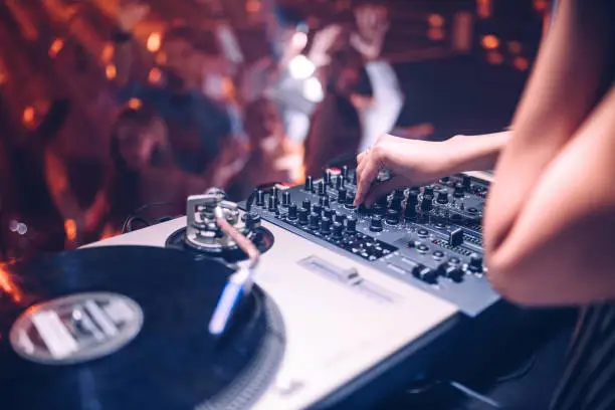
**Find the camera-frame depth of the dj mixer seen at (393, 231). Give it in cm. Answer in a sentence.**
The distance from the camera to the dj mixer seen at (393, 231) is 101.7 centimetres.

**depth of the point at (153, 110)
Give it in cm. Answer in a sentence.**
In this image, the depth of the point at (153, 110) is roughly 142.3 centimetres.

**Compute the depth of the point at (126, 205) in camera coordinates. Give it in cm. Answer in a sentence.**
Measured from the camera, the point at (126, 205) is 142.9 centimetres away.

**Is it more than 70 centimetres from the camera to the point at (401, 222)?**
Yes

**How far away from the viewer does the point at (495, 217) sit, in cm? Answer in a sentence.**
In camera coordinates, the point at (495, 217) has a depth of 74.4 centimetres.

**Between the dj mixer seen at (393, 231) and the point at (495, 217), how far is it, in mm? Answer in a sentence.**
The estimated distance from the dj mixer seen at (393, 231) to the point at (495, 217) is 282 millimetres.

